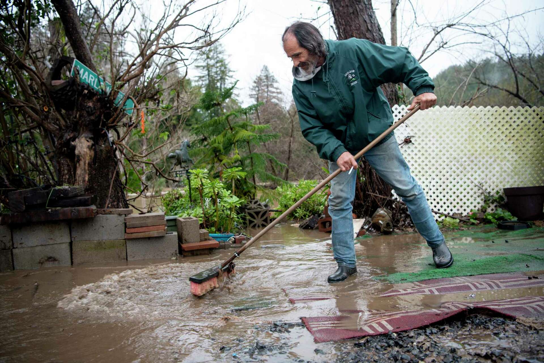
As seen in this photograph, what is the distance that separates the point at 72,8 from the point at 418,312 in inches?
236

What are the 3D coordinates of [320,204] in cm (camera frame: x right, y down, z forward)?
(97, 45, 754)

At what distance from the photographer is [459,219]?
6047 mm

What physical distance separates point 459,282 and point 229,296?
1665mm

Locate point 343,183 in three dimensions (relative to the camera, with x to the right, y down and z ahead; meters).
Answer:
(0.60, 0.02, 3.17)

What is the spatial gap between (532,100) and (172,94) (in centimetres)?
1151

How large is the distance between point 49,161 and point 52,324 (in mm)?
4885

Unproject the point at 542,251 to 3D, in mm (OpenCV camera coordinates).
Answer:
(2463, 639, 3451)

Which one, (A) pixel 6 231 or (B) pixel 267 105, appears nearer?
(A) pixel 6 231

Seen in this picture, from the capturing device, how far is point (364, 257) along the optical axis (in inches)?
157

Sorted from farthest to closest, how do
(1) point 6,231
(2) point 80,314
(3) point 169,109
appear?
1. (3) point 169,109
2. (1) point 6,231
3. (2) point 80,314

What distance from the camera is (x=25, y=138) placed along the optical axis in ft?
18.6

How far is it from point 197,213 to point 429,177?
12.4 feet

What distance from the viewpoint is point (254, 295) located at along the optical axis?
2877 mm

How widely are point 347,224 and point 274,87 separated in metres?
16.8

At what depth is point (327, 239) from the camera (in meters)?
5.34

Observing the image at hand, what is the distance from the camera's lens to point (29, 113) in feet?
15.8

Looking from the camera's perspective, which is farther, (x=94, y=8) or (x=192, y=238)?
(x=94, y=8)

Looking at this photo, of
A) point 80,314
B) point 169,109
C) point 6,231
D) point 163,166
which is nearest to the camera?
point 80,314

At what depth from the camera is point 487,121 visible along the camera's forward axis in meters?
6.28

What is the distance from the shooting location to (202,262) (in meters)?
4.22

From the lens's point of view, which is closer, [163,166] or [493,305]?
[493,305]

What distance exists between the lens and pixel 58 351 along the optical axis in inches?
80.8
